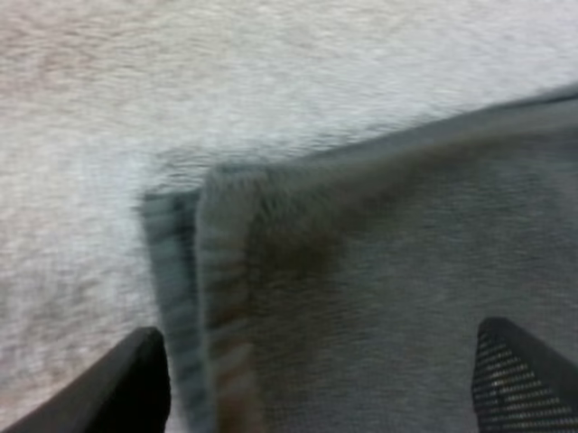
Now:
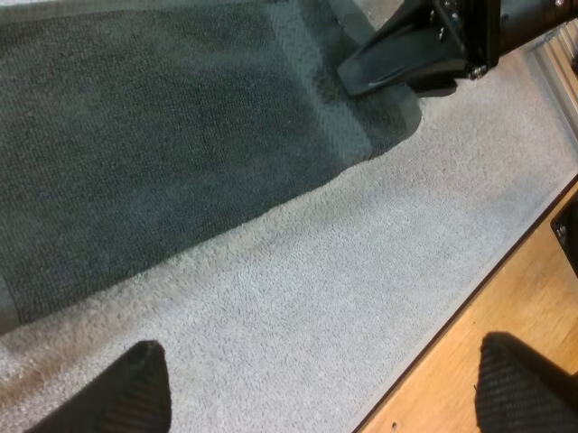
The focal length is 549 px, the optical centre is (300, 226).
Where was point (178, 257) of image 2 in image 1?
out of view
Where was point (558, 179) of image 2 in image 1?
out of view
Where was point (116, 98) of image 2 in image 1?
[487, 264]
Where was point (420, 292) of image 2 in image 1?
out of view
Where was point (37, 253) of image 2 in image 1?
out of view
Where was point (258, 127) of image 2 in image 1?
out of view
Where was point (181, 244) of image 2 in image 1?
out of view
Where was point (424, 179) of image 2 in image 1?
out of view
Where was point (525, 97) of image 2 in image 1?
out of view
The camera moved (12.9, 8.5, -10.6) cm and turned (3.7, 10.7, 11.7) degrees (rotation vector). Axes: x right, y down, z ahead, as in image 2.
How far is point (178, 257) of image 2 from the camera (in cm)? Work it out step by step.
Match in image 1: out of view, so can't triangulate
Depth by eye ≈ 30.4 cm
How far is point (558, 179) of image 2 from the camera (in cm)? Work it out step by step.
Match in image 1: out of view, so can't triangulate
Depth by eye ≈ 51.4 cm
